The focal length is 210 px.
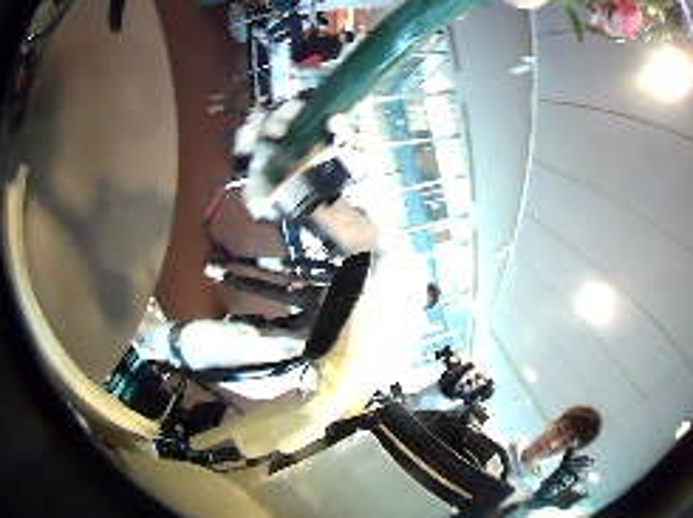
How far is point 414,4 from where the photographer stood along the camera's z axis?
70 mm

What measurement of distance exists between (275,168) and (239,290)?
157.4 centimetres

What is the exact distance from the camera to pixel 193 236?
1.493m

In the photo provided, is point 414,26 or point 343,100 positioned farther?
point 343,100

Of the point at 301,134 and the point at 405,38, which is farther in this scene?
the point at 301,134

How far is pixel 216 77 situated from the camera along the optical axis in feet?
4.980

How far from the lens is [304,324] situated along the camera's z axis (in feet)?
4.585

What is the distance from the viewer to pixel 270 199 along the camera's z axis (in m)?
0.203

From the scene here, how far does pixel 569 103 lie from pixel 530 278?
5.746 ft

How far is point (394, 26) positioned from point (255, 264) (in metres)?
0.373

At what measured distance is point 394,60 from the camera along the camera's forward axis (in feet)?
0.358

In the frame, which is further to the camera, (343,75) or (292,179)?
(292,179)

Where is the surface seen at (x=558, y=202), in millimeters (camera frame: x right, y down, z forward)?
(1714, -306, 1184)

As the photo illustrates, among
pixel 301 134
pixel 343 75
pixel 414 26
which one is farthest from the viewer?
pixel 301 134

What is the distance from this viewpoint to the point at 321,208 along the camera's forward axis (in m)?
0.194

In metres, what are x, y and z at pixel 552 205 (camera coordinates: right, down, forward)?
(1.726, -0.302, 1.260)

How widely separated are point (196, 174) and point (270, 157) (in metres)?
1.843

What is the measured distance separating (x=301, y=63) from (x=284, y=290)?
251.0 centimetres

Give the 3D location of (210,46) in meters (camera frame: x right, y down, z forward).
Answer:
(-1.549, -1.900, 1.259)

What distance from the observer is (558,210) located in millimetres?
1210

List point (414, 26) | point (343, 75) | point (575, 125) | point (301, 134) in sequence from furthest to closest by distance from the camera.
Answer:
point (575, 125)
point (301, 134)
point (343, 75)
point (414, 26)

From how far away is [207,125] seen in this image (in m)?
1.568

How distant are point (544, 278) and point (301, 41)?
380.6 centimetres
